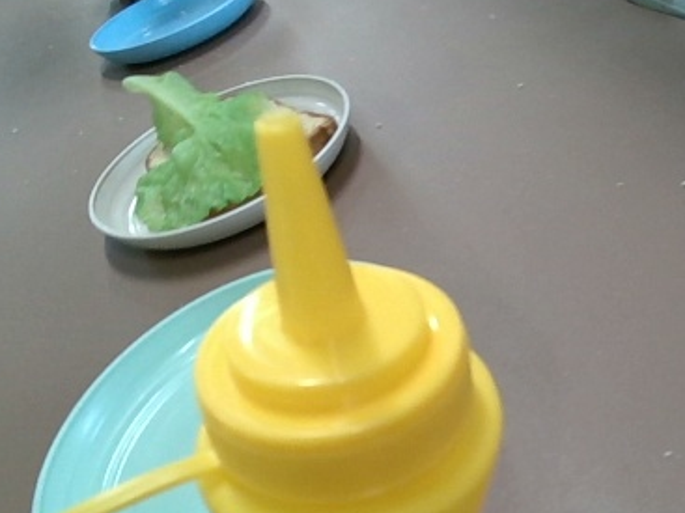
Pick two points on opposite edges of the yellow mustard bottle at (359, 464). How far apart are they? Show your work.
True size ≈ 3.3 cm
Endpoints: (203, 431), (484, 491)
Size in the image = √((484 − 203)² + (491 − 431)²) = 287 px
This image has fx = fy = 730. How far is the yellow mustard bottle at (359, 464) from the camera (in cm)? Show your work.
Depth = focal length × true size ÷ size in the image = 730 × 3.3 ÷ 287 = 8.4 cm
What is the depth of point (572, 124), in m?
0.454
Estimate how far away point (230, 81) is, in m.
0.666
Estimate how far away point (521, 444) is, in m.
0.296
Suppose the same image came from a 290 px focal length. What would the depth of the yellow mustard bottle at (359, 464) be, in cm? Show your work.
Depth = focal length × true size ÷ size in the image = 290 × 3.3 ÷ 287 = 3.3 cm
